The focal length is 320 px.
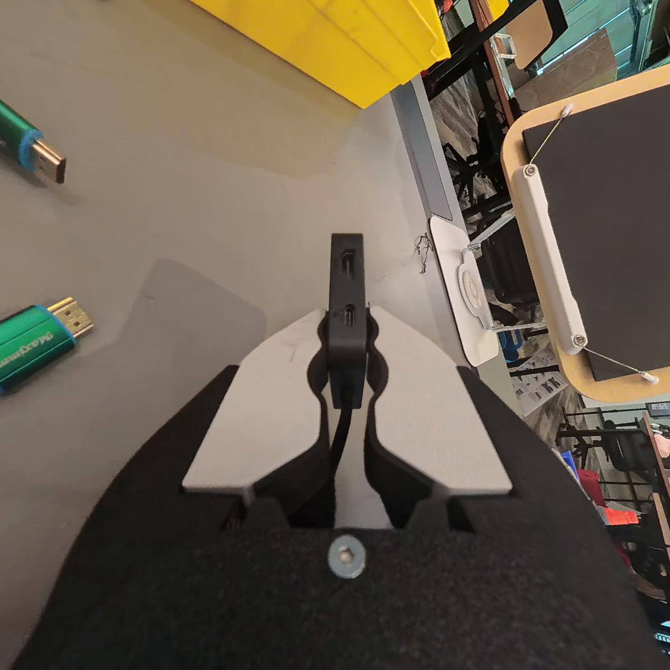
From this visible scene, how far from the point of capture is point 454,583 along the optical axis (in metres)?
0.04

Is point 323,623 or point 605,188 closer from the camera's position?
point 323,623

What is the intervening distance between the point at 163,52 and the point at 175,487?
0.814 ft

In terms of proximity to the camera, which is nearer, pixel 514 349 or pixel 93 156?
pixel 93 156

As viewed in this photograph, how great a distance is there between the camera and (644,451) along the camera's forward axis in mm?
3240

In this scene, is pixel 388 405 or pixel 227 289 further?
pixel 227 289

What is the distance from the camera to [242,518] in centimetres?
6.3

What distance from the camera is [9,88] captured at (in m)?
0.14

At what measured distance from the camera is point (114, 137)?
163 millimetres

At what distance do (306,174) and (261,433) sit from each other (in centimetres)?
25.1

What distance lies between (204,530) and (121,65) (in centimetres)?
23.0

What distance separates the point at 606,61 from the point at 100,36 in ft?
20.25

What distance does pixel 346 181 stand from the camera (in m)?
0.31

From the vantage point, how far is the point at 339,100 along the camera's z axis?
34.1cm

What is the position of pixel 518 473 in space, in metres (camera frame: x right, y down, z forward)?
(0.038, 0.029, 0.063)

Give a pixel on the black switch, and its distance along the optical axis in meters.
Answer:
[347,286], 0.115 meters

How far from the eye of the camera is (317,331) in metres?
0.11

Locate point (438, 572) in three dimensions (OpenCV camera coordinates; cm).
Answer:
(1.6, 3.5, 4.7)
